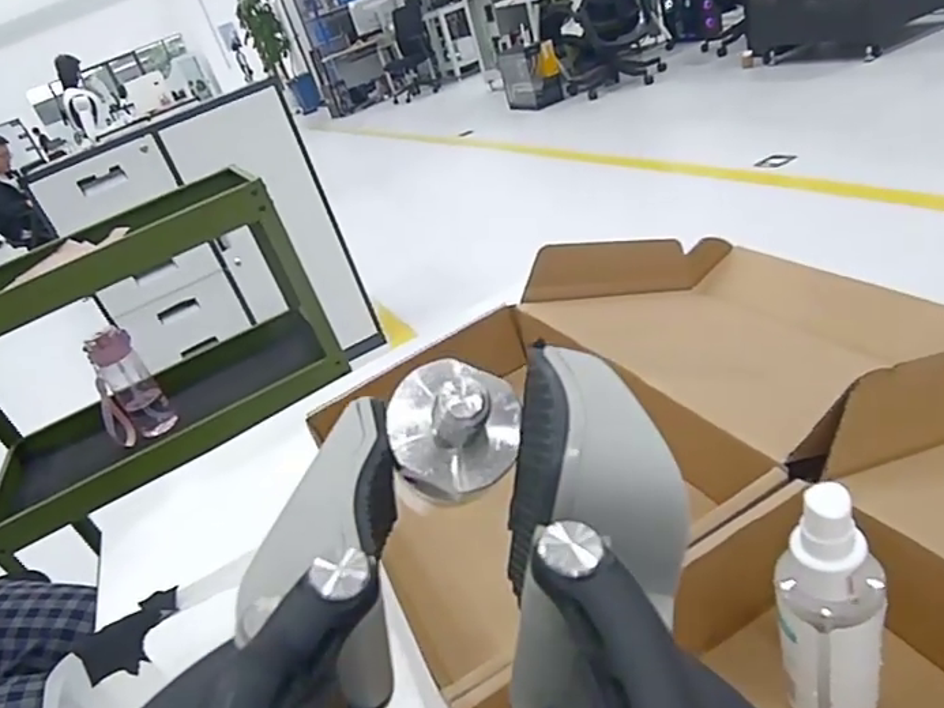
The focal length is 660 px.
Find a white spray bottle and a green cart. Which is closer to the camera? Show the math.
White spray bottle: at (828, 624), depth ≈ 24.2 cm
Green cart: at (66, 285), depth ≈ 92.8 cm
Depths: 24.2 < 92.8
Closer to the camera: white spray bottle
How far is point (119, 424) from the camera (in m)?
1.22
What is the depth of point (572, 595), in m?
0.09
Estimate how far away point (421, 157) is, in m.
4.28
